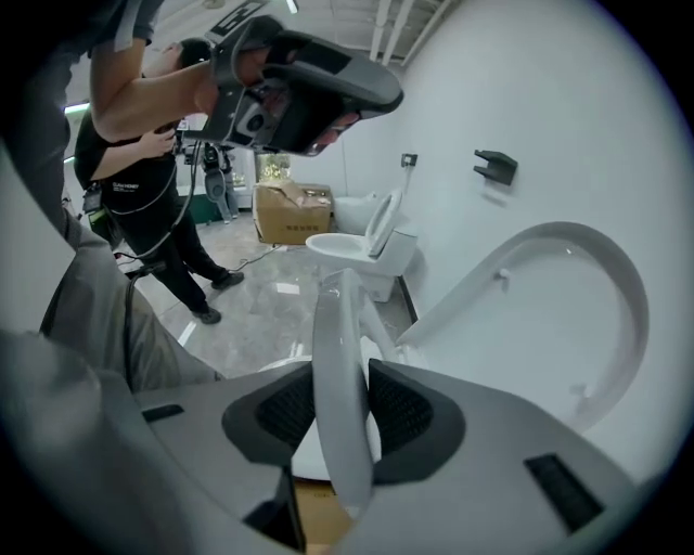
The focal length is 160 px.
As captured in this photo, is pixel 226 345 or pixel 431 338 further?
pixel 226 345

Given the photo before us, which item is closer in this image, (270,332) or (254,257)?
(270,332)

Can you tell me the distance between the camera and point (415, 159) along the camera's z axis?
1200 millimetres

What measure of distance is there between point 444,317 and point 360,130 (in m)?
2.492

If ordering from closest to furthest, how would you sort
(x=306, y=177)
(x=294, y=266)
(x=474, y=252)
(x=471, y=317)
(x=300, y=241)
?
(x=471, y=317)
(x=474, y=252)
(x=294, y=266)
(x=300, y=241)
(x=306, y=177)

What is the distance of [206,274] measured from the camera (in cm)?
101.4

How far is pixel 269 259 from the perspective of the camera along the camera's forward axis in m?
1.520

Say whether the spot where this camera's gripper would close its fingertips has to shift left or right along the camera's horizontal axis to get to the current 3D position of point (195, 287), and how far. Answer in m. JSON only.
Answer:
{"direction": "left", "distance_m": 0.992}

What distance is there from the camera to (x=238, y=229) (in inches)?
77.04

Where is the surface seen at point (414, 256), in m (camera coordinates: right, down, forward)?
(0.539, -0.192, 1.241)

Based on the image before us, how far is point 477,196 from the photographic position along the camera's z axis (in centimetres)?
57.5

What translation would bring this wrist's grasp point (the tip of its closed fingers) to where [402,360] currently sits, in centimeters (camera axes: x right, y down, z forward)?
(17.8, 19.3, 35.3)

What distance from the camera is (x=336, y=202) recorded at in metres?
2.007

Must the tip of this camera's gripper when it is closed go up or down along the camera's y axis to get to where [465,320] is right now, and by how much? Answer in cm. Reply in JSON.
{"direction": "down", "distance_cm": 4.2}

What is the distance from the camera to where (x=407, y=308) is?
4.194 feet

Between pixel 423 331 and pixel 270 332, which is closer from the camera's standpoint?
pixel 423 331

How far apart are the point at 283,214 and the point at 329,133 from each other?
165.8cm

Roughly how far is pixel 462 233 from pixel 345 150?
81.65 inches

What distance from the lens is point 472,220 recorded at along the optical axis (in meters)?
0.625

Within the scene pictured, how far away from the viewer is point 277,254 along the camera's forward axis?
160.8cm

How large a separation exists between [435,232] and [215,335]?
1.554 m

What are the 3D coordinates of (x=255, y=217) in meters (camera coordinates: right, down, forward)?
(-0.991, -0.684, 1.576)

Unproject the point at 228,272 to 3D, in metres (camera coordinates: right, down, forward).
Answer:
(-0.984, -0.065, 1.186)

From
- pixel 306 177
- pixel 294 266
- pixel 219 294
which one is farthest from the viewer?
pixel 306 177

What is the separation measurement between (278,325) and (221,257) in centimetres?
110.6

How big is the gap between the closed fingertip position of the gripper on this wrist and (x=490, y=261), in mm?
358

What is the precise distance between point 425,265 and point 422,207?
458 millimetres
